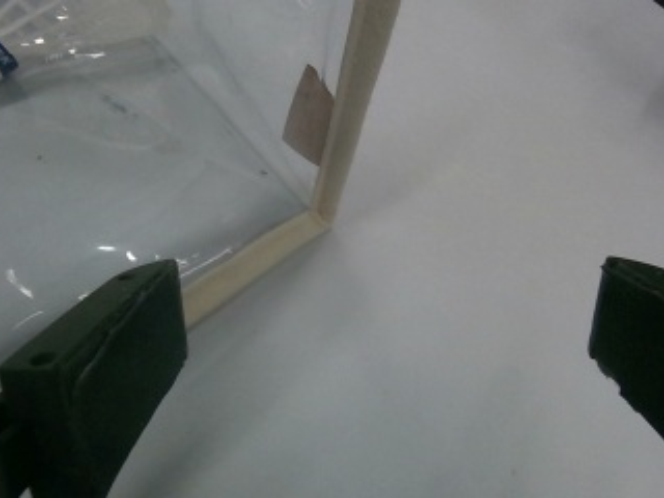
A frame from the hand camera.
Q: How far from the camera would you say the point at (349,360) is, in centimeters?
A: 15.9
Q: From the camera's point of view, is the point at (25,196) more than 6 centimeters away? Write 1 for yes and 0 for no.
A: 1
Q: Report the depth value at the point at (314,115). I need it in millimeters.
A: 146
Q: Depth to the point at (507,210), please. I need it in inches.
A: 9.0
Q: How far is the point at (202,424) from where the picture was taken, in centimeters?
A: 13.3
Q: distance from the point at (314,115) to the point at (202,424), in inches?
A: 4.0
